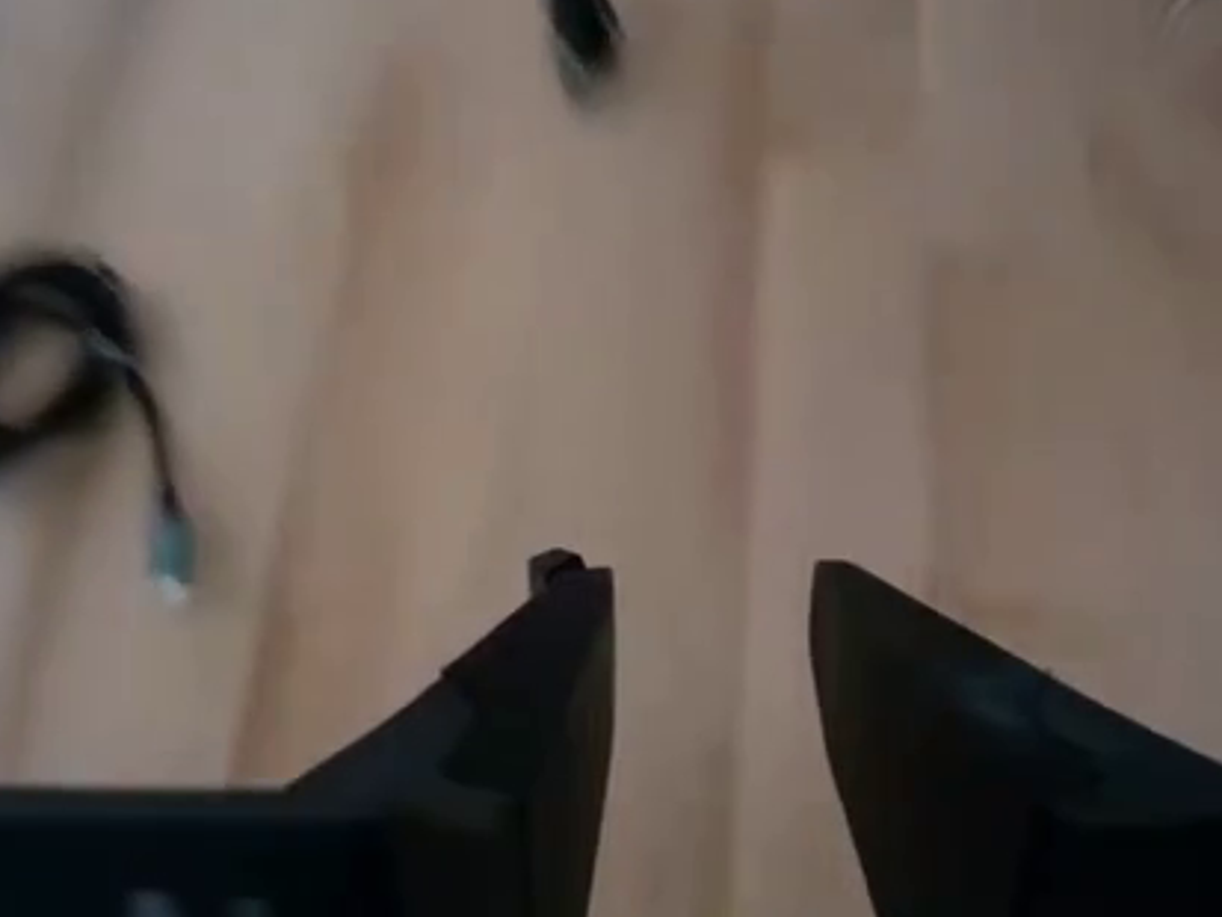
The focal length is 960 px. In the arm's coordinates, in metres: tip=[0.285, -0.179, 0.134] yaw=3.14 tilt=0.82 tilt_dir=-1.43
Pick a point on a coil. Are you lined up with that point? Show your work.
Coil: at (10, 388)
Spot straight below the gripper: (771, 776)
Error right in the picture ≈ -0.258 m
Error up in the picture ≈ 0.135 m
Picture right, in the arm's axes = (cos(yaw), sin(yaw)) = (cos(3.14), sin(3.14)) = (-1.000, 0.002)
Picture up, in the arm's axes = (-sin(yaw), cos(yaw)) = (-0.002, -1.000)
Move = error right × picture right + error up × picture up = -0.258 × (-1.000, 0.002) + 0.135 × (-0.002, -1.000) = (0.258, -0.136) m
New position = tip + move = (0.285, -0.179) + (0.258, -0.136) = (0.543, -0.315) m
Length of the move = √(0.258² + (-0.136)²) = 0.292 m
Lined up (within 0.02 m)? 0.292 ≥ 0.02, so no
